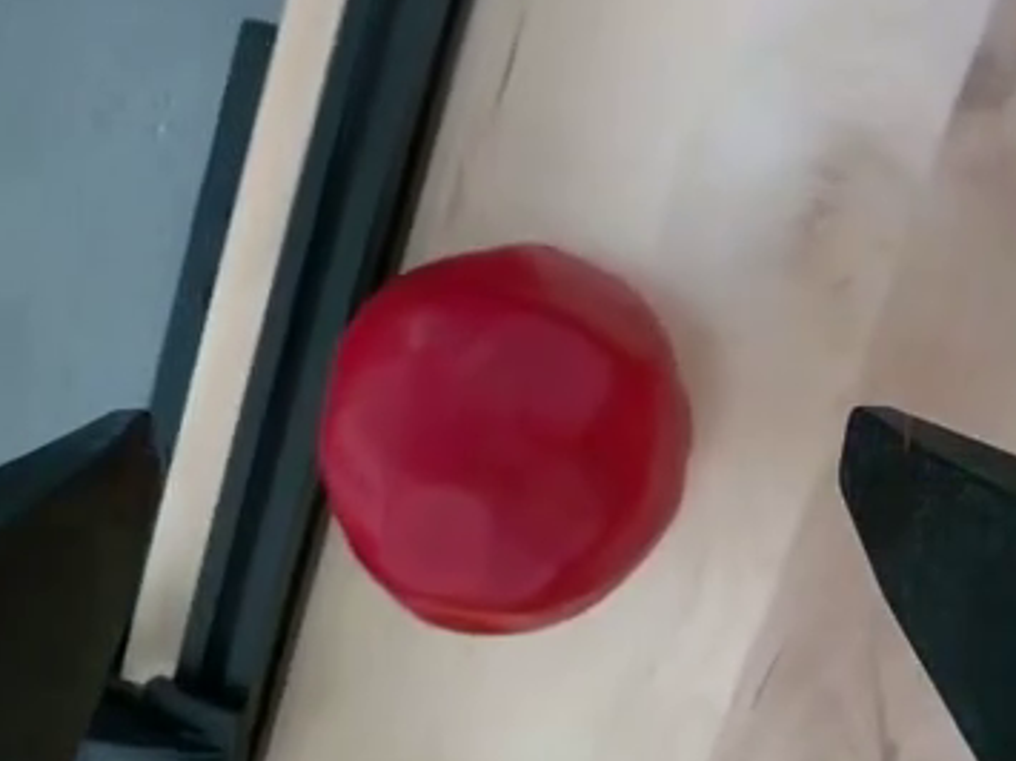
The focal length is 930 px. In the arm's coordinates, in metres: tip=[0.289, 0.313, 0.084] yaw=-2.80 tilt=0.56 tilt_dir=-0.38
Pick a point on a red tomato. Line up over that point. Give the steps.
Red tomato: at (510, 436)
Going straight down, the gripper lands at: (574, 425)
Offset right in the image: about -0.009 m
Offset up in the image: about -0.002 m
Image right, in the arm's axes = (cos(yaw), sin(yaw)) = (cos(-2.80), sin(-2.80)) = (-0.942, -0.335)
Image up, in the arm's axes = (-sin(yaw), cos(yaw)) = (0.335, -0.942)
Move = offset right * image right + offset up * image up = -0.009 * (-0.942, -0.335) + (-0.002) * (0.335, -0.942) = (0.008, 0.005) m
Goal = tip + move = (0.289, 0.313) + (0.008, 0.005) = (0.297, 0.318) m
Distance to move = sqrt(0.008^2 + 0.005^2) = 0.009 m
Already lined up (within 0.02 m)? 0.009 < 0.02, so yes
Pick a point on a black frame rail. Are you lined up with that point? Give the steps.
Black frame rail: at (347, 201)
Going straight down, the gripper lands at: (574, 425)
Offset right in the image: about -0.056 m
Offset up in the image: about 0.039 m
Image right, in the arm's axes = (cos(yaw), sin(yaw)) = (cos(-2.80), sin(-2.80)) = (-0.942, -0.335)
Image up, in the arm's axes = (-sin(yaw), cos(yaw)) = (0.335, -0.942)
Move = offset right * image right + offset up * image up = -0.056 * (-0.942, -0.335) + 0.039 * (0.335, -0.942) = (0.066, -0.018) m
Goal = tip + move = (0.289, 0.313) + (0.066, -0.018) = (0.355, 0.295) m
Distance to move = sqrt(0.066^2 + (-0.018)^2) = 0.068 m
Lined up (within 0.02 m)? 0.068 >= 0.02, so no
